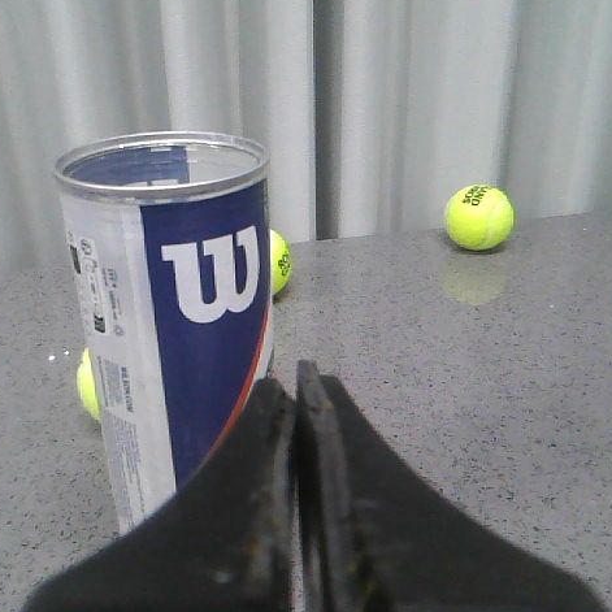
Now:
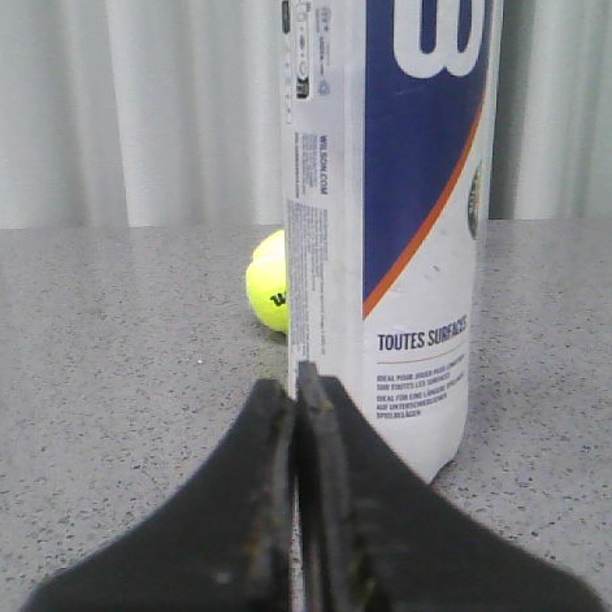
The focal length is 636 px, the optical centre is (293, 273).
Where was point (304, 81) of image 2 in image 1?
[100, 319]
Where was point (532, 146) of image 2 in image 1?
[350, 170]
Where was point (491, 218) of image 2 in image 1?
[319, 239]
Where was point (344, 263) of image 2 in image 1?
[157, 465]
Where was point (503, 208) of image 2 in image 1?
[329, 223]
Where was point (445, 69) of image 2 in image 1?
[227, 311]
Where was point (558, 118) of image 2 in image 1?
[370, 145]
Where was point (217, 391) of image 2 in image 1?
[56, 516]
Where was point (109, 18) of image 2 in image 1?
out of view
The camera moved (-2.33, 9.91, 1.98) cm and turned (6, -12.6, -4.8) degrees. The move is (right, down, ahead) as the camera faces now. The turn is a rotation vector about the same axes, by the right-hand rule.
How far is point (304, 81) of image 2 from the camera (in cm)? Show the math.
In image 1: (100, 319)
Lens distortion: small
Without the rotation = (100, 319) rotated by (-6, 12.6, 4.8) degrees = (238, 373)
Parallax in y = 373 - 81 = 292 px
Pixels from centre = 373 - 273 = 100 px
Depth = (focal length · move down - pixels from centre · move ahead) / parallax = (636 · 9.91 - 100 · 1.98) / 292 = (6302.76 - 198) / 292 = 6104.76 / 292 = 20.9 cm
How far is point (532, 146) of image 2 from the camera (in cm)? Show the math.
In image 1: (350, 170)
Lens distortion: small
Without the rotation = (350, 170) rotated by (-6, 12.6, 4.8) degrees = (501, 246)
Parallax in y = 246 - 146 = 100 px
Pixels from centre = 246 - 273 = -27 px
Depth = (focal length · move down - pixels from centre · move ahead) / parallax = (636 · 9.91 - (-27) · 1.98) / 100 = (6302.76 - (-53.46)) / 100 = 6356.22 / 100 = 63.6 cm
